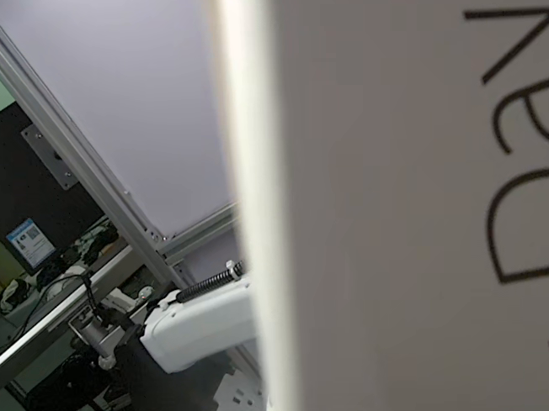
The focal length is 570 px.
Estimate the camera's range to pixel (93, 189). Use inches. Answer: Approx. 34.1 in
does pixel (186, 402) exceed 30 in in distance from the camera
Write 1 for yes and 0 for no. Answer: 0
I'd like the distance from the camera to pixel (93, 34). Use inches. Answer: Approx. 31.1 in
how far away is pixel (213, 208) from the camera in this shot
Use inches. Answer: Approx. 34.0 in
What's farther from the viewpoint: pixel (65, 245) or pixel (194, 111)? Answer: Pixel (65, 245)
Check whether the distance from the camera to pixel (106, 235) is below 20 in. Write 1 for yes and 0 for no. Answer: 0
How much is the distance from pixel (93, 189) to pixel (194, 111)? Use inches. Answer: Approx. 7.7 in
